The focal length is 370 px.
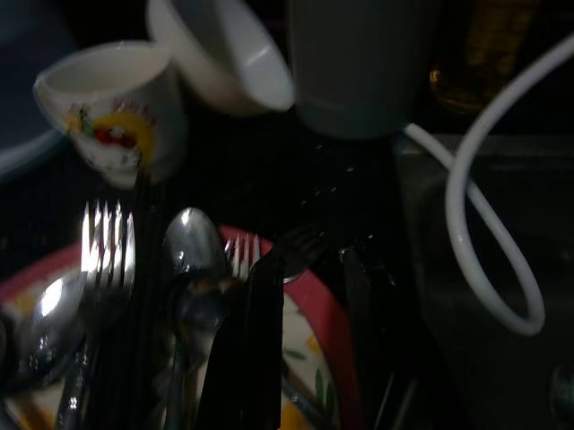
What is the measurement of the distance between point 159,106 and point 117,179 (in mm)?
70

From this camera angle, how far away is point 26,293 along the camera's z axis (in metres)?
0.201

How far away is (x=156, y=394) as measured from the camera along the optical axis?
158mm

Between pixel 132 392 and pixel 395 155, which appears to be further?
pixel 395 155

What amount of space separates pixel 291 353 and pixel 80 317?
0.354ft

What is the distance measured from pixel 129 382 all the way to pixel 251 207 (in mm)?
141

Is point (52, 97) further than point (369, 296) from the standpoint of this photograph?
Yes

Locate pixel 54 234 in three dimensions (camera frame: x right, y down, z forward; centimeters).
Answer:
(-16.2, 1.4, 25.0)

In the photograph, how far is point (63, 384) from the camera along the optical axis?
0.168 m

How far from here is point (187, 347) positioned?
16.9cm

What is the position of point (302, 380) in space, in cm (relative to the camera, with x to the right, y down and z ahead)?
(0.6, 7.5, 16.4)

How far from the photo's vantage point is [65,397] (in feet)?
0.507

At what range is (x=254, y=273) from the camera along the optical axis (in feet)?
0.300

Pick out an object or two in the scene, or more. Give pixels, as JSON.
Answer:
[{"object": "tipped white bowl", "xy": [223, 54]}]

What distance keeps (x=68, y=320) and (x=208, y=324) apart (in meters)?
0.077

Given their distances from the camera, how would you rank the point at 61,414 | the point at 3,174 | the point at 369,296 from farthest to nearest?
the point at 3,174, the point at 61,414, the point at 369,296

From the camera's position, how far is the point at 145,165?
26.2cm

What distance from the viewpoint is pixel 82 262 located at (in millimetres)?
208
